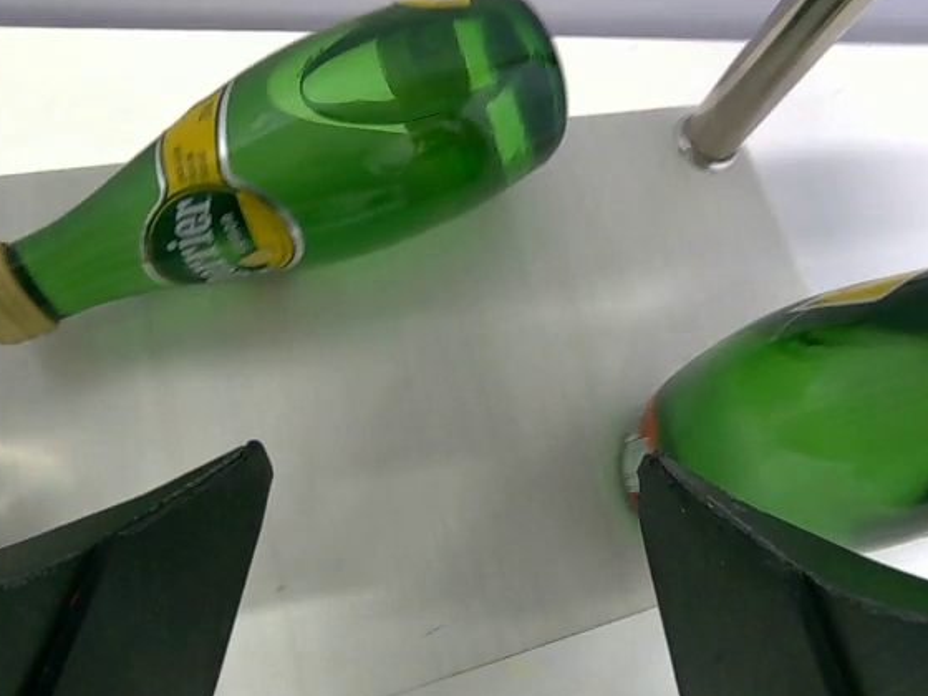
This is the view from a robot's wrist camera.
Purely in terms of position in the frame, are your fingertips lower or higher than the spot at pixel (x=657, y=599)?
higher
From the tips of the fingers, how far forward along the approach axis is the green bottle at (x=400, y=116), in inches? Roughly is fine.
3
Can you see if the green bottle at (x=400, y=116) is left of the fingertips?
yes
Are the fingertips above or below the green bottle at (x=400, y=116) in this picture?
below
